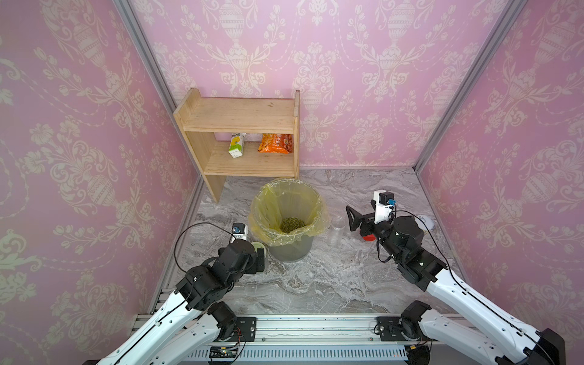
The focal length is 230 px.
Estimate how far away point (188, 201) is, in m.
1.146
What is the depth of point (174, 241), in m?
1.021
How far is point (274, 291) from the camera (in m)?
0.833
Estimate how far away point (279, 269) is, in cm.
88.8
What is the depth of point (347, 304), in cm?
80.5
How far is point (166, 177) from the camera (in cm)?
96.1
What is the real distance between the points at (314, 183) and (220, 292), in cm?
76.3
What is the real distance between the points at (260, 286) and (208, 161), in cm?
55.2
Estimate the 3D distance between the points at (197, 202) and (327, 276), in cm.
71.4
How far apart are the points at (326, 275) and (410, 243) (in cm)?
42.2
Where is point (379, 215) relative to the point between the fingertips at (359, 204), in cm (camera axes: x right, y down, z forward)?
2.9, 2.5, -10.4
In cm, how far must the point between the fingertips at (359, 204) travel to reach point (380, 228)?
12.3
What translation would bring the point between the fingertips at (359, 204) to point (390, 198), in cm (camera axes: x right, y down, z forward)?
4.7, -2.5, -13.2
